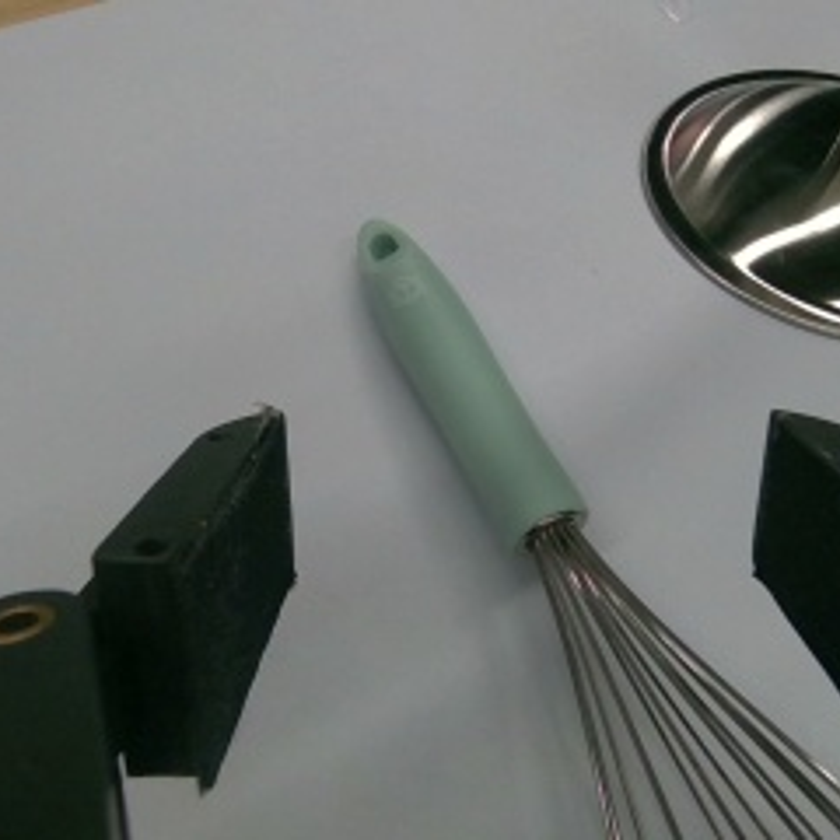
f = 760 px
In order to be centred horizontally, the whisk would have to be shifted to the left.
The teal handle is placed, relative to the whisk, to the left in this shot.
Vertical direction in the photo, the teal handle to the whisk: down.
